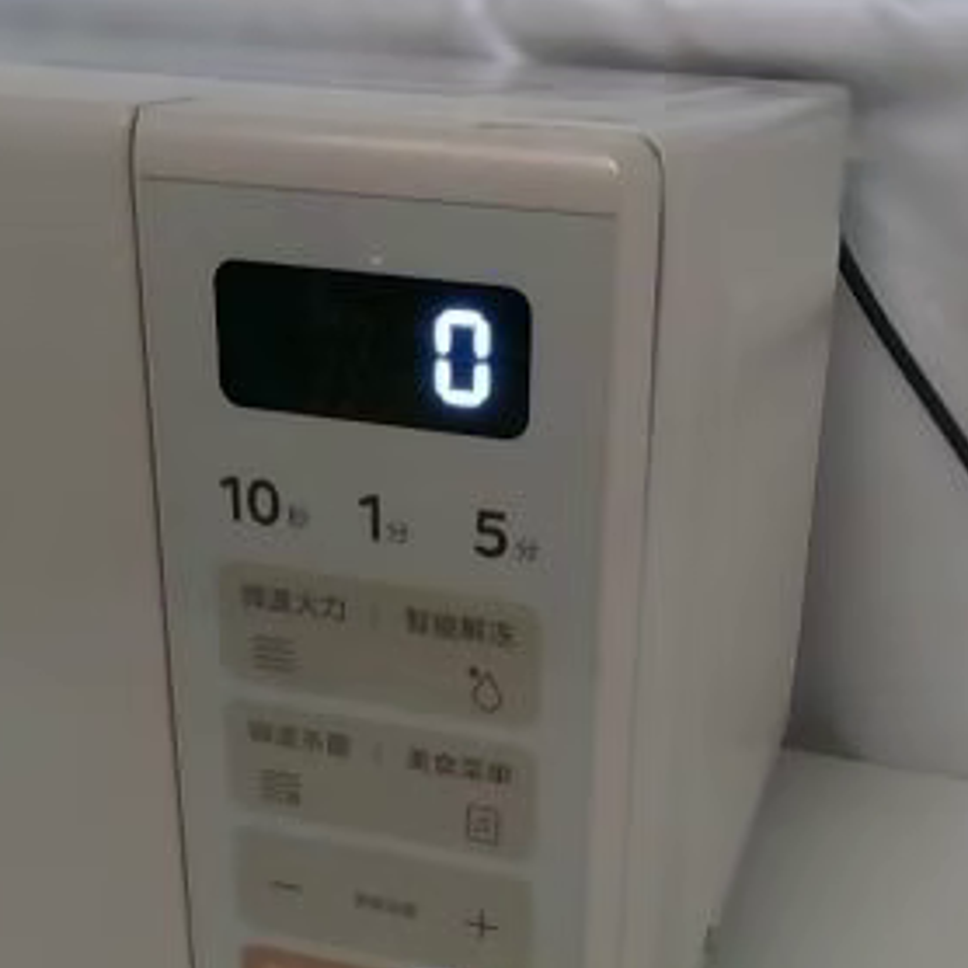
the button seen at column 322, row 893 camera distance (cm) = 25.5
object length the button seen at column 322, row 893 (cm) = 5.8
